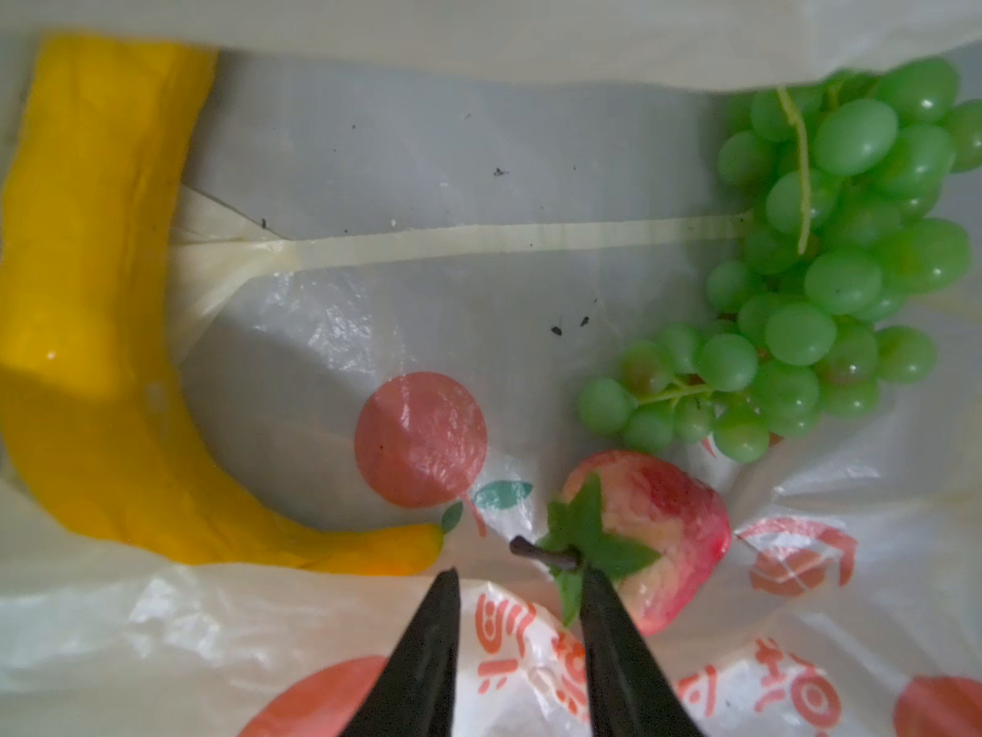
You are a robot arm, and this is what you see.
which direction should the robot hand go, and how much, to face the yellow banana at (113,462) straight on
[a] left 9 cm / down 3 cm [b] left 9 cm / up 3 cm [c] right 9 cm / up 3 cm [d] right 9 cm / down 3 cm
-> b
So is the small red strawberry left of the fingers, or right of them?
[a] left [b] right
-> b
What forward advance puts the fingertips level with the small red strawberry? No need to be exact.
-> 2 cm
